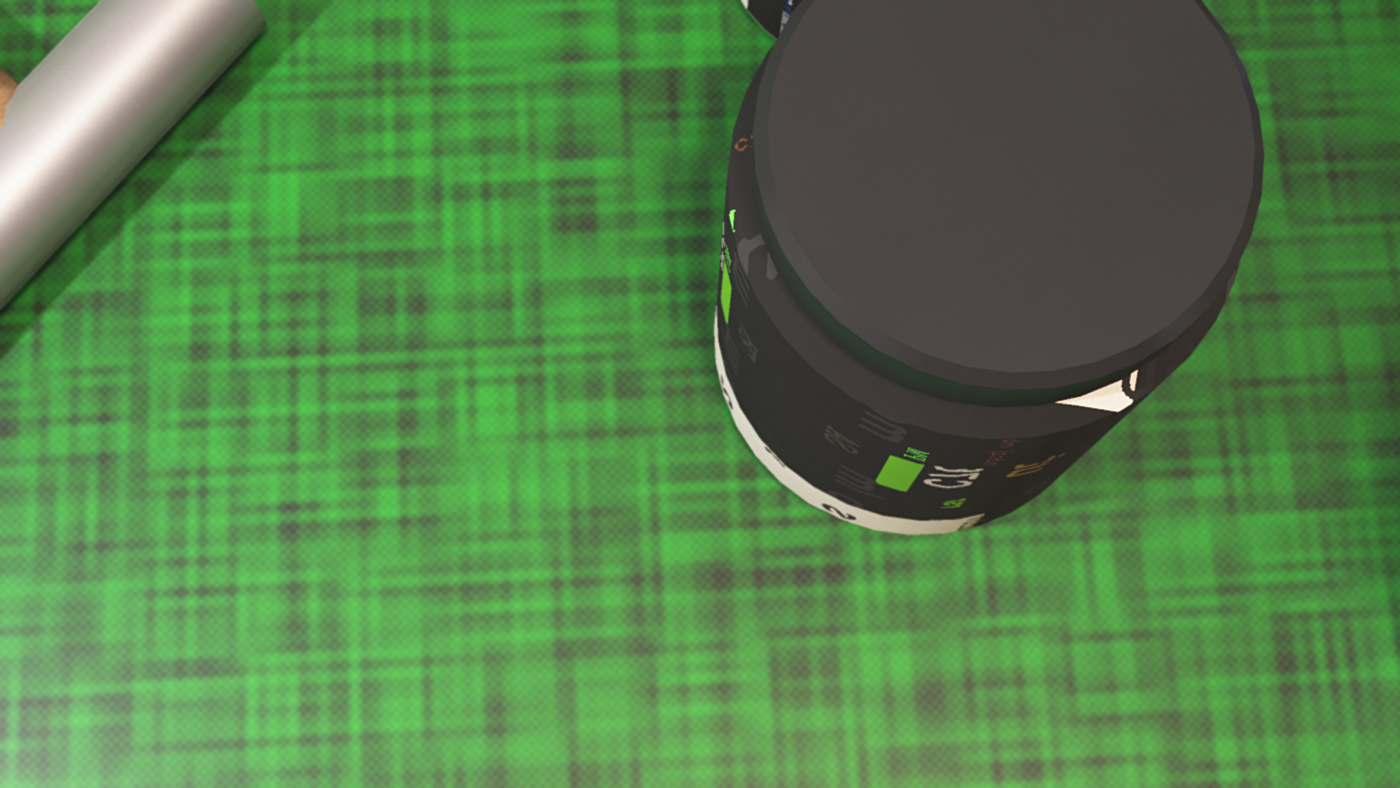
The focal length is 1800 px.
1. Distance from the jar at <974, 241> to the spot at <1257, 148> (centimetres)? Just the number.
4.4
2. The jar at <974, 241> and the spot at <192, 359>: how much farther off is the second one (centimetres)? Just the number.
11.3
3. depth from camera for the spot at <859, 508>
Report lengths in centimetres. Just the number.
34.2
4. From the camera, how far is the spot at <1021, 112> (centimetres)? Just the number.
26.2
